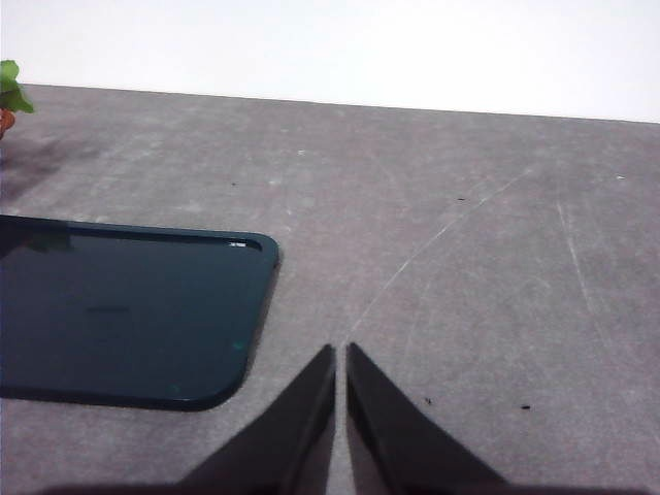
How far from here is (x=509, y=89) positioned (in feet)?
2.140

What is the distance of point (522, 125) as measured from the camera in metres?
0.648

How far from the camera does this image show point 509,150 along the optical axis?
22.37 inches

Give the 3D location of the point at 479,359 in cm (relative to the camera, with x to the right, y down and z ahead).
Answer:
(8.5, 6.8, 28.1)

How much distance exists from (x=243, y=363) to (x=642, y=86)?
0.666 m

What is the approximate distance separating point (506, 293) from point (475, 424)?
120mm

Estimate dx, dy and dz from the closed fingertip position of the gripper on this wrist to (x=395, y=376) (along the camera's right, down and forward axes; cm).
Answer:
(3.2, 4.6, 14.4)

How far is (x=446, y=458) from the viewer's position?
0.071m

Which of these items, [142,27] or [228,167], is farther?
[142,27]

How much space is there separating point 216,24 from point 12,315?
48.7cm

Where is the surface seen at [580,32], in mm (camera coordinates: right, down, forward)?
(315, -278, 607)

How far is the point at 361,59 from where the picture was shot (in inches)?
25.35

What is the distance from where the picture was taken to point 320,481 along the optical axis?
3.72 inches

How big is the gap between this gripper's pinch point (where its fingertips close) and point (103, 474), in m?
0.158

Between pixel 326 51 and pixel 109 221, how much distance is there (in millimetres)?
393

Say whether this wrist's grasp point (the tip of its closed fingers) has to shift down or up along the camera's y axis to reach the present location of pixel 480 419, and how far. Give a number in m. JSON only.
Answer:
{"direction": "down", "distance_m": 0.062}

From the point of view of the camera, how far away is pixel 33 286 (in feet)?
1.024

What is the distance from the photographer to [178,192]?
0.437 metres

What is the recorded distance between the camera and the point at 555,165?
0.534 m

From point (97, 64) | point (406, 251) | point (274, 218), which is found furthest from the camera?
point (97, 64)

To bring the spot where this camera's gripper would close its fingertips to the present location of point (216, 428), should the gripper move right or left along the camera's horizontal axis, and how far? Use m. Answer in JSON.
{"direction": "left", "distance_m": 0.062}

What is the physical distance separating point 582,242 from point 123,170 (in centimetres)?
43.5

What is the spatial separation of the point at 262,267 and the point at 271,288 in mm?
20

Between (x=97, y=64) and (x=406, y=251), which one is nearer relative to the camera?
(x=406, y=251)

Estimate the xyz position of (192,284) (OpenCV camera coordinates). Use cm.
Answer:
(-10.1, 2.6, 32.2)

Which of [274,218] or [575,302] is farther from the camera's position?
[274,218]

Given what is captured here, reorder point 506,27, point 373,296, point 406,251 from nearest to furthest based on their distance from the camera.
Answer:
1. point 373,296
2. point 406,251
3. point 506,27
